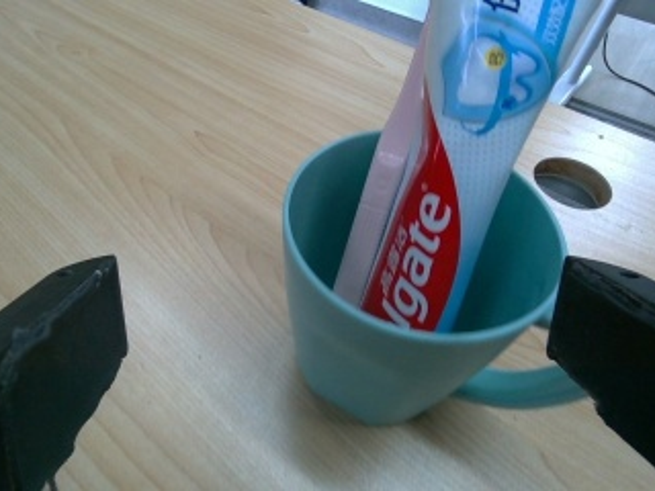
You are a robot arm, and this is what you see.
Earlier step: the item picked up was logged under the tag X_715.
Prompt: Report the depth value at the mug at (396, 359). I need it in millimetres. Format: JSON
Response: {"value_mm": 128}

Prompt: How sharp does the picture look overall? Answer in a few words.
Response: Slightly soft and grainy

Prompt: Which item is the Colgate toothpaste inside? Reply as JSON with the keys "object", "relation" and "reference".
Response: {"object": "Colgate toothpaste", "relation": "in", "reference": "mug"}

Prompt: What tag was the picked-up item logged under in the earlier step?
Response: X_715

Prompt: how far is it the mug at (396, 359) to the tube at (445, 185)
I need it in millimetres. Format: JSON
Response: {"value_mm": 51}

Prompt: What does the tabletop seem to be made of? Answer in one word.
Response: Wood

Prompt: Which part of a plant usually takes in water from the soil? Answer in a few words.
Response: The roots

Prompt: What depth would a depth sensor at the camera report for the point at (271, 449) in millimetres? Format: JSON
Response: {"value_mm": 188}

